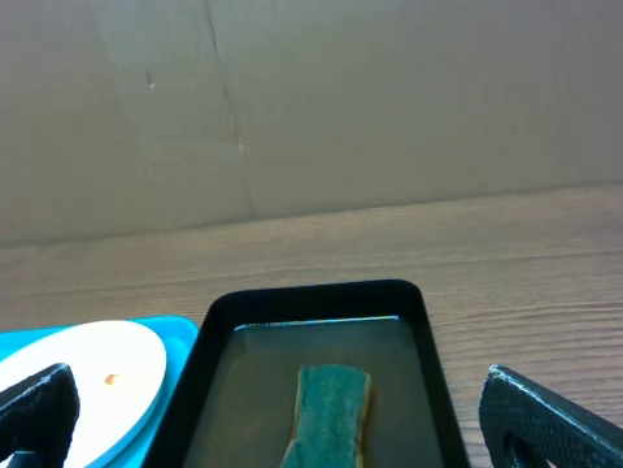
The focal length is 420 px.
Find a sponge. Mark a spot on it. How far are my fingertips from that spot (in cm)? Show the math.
Where the fingertips would meet: pixel (275, 387), depth ≈ 9.5 cm
Sponge: pixel (334, 385), depth ≈ 29.2 cm
Ahead = object depth − fingertip depth = 29.2 − 9.5 = 19.7 cm
Right of the fingertips ≈ 4.0 cm
Down from the fingertips ≈ 7.1 cm
Total distance = √(ahead² + right² + down²) = √(19.7² + 4.0² + 7.1²) = 21.3 cm
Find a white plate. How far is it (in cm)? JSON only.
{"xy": [108, 349], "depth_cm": 40.4}
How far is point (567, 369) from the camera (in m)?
0.30
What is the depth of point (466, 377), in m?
0.32
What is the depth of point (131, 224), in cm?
68.4
